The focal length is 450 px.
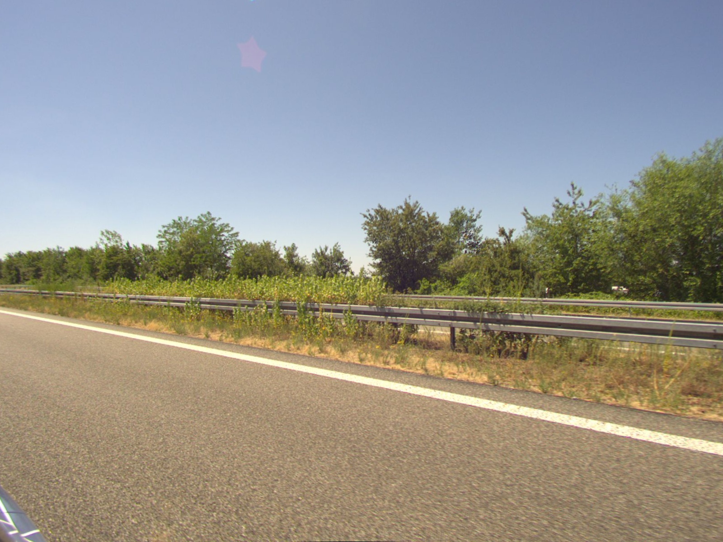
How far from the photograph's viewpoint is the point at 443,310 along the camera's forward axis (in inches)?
325

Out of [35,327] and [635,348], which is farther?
[35,327]

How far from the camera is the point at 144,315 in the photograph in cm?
1393

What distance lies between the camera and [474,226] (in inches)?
1571

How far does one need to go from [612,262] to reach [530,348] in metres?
21.8

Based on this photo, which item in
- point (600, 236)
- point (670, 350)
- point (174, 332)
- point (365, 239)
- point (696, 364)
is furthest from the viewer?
point (365, 239)

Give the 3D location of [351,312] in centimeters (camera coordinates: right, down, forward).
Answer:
(-23, 86, 959)

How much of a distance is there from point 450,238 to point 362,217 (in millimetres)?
8093

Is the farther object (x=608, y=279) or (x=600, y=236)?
(x=608, y=279)

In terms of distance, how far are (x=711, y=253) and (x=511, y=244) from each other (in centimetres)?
1066

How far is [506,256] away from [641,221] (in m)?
8.17

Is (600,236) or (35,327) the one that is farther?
(600,236)

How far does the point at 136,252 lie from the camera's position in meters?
69.0

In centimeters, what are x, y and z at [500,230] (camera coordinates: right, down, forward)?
(958, -271, 3138)

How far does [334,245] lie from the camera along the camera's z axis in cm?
4504

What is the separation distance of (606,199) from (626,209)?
51.3 inches

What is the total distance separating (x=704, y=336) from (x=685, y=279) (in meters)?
22.0

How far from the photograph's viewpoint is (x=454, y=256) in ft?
115

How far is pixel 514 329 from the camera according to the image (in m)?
7.45

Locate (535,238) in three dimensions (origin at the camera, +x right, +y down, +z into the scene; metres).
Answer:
(12.01, -2.20, 31.42)

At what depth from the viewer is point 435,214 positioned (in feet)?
120

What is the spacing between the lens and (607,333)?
6605mm

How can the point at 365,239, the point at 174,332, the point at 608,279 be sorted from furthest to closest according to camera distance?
the point at 365,239, the point at 608,279, the point at 174,332
